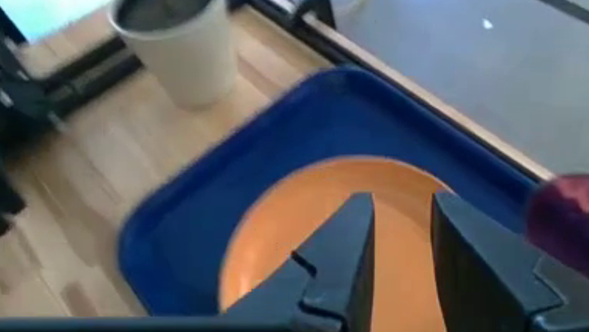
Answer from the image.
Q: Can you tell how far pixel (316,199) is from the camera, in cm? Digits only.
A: 53.4
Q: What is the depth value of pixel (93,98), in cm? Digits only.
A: 70.7
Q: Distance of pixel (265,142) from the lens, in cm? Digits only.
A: 61.2
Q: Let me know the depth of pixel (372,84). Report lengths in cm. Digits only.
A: 61.1
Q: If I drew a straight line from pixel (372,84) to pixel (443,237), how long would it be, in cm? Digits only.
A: 53.5
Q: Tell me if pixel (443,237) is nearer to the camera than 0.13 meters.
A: yes
